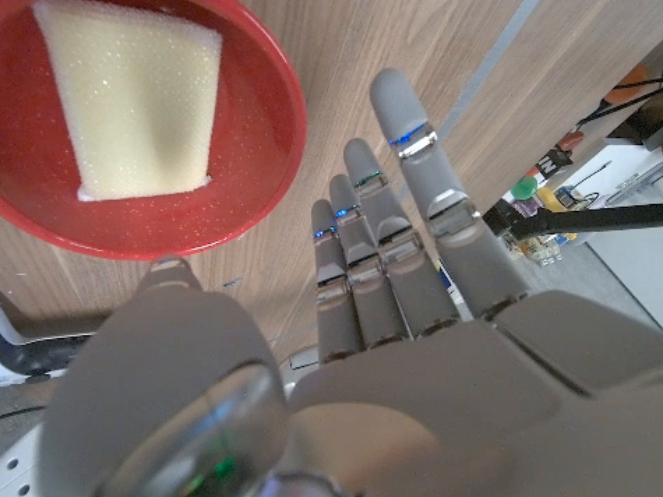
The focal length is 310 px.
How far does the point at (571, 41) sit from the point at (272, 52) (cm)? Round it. approx 33 centimetres
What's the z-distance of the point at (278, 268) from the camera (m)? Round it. The depth is 0.42 metres.
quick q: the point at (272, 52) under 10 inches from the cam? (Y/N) Y
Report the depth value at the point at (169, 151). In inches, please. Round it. Roughly 7 inches from the viewpoint.
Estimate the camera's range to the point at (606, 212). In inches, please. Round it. 29 inches.
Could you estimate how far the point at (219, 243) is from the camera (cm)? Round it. Looks like 23 centimetres.
